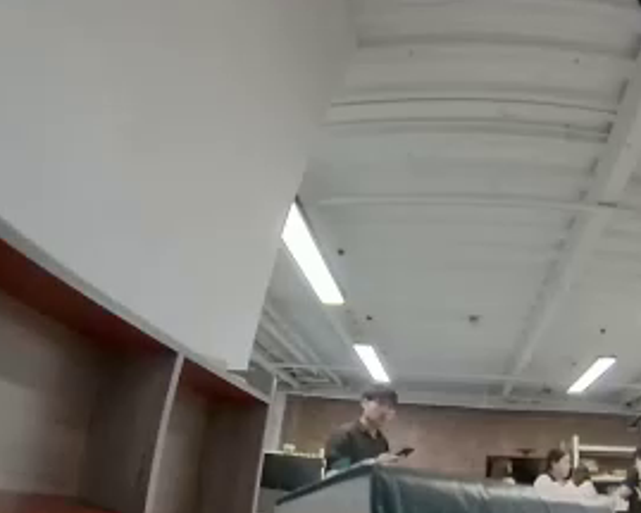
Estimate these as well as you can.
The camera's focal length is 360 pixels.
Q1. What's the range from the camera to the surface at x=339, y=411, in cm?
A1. About 461 cm.

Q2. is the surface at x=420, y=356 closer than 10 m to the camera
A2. Yes.

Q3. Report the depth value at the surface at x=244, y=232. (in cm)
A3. About 86 cm.

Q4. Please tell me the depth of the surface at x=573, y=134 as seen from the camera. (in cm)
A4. About 167 cm.

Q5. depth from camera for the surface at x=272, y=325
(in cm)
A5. About 404 cm.

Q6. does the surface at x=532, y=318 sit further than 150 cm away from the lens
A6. Yes.

